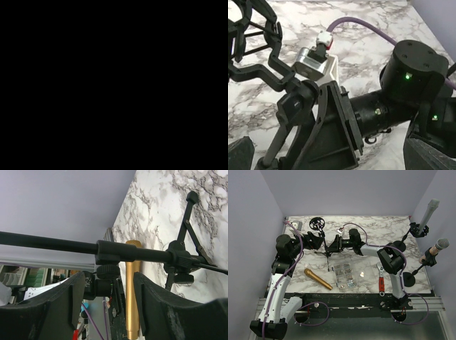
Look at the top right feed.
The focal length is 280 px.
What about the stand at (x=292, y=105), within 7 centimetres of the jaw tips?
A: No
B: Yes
B
